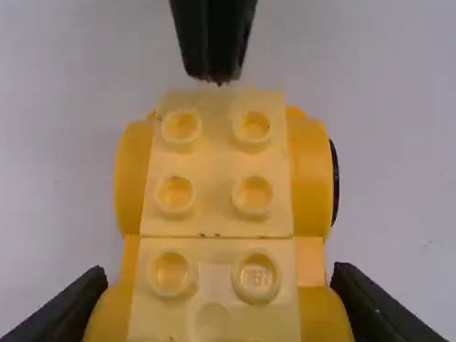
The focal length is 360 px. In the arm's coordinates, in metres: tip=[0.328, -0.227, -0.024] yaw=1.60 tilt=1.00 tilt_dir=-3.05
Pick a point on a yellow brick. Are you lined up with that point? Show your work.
Yellow brick: at (218, 169)
Going straight down, the gripper lands at: (221, 285)
Gap right in the image ≈ 0.002 m
Gap up in the image ≈ 0.017 m
Image right, in the arm's axes = (cos(yaw), sin(yaw)) = (cos(1.60), sin(1.60)) = (-0.029, 1.000)
Image up, in the arm's axes = (-sin(yaw), cos(yaw)) = (-1.000, -0.029)
Move = gap right × image right + gap up × image up = 0.002 × (-0.029, 1.000) + 0.017 × (-1.000, -0.029) = (-0.017, 0.002) m
New position = tip + move = (0.328, -0.227) + (-0.017, 0.002) = (0.311, -0.225) m
Distance to move = √((-0.017)² + 0.002²) = 0.017 m
Lined up (within 0.02 m)? 0.017 < 0.02, so yes
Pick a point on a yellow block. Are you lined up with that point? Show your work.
Yellow block: at (215, 302)
Going straight down, the gripper lands at: (221, 285)
Gap right in the image ≈ 0.002 m
Gap up in the image ≈ -0.009 m
Image right, in the arm's axes = (cos(yaw), sin(yaw)) = (cos(1.60), sin(1.60)) = (-0.029, 1.000)
Image up, in the arm's axes = (-sin(yaw), cos(yaw)) = (-1.000, -0.029)
Move = gap right × image right + gap up × image up = 0.002 × (-0.029, 1.000) + (-0.009) × (-1.000, -0.029) = (0.009, 0.002) m
New position = tip + move = (0.328, -0.227) + (0.009, 0.002) = (0.337, -0.225) m
Distance to move = √(0.009² + 0.002²) = 0.009 m
Lined up (within 0.02 m)? 0.009 < 0.02, so yes
